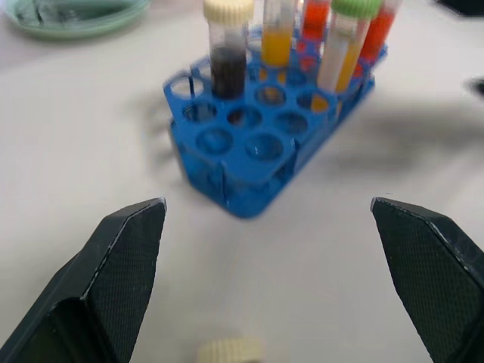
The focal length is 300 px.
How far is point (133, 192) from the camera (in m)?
0.24
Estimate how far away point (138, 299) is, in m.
0.08
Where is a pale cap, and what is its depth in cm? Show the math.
Pixel: (230, 351)
Endpoints: (198, 350), (262, 350)
Apparent size = 262 - 198 = 64 px
Real size: about 3.5 cm
Depth = focal length * real size / apparent size = 300 * 3.5 / 64 = 16.4 cm
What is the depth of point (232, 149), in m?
0.22
